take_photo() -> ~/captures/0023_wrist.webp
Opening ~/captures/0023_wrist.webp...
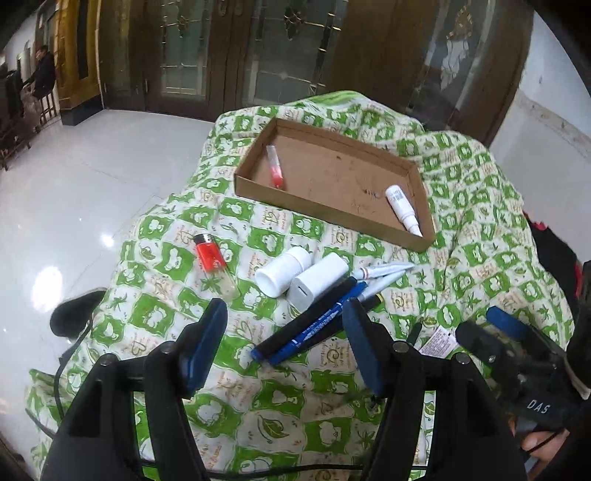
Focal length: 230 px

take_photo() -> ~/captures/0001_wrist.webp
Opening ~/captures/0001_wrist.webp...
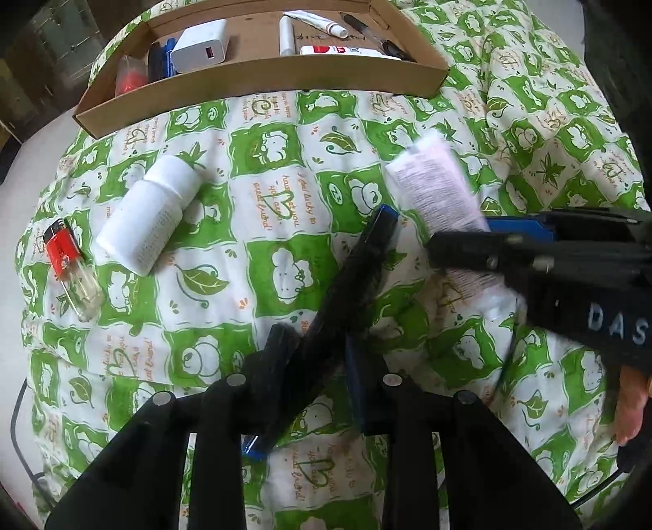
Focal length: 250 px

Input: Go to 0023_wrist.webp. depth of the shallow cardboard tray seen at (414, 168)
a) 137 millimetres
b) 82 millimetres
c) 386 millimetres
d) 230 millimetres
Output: c
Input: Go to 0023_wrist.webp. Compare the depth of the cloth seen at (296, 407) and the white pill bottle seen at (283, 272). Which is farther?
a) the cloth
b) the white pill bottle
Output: b
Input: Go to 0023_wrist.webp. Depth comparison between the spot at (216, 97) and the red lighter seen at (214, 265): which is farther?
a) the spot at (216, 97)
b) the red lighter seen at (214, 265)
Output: a
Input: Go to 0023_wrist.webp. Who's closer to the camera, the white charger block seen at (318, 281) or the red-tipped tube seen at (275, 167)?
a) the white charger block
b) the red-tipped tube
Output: a
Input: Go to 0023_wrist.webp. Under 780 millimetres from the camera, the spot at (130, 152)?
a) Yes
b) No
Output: b
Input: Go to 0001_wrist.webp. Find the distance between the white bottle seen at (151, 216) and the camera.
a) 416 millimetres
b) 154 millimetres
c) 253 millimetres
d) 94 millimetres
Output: d
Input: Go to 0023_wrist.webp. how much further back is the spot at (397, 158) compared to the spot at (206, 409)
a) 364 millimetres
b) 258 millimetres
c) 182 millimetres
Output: b
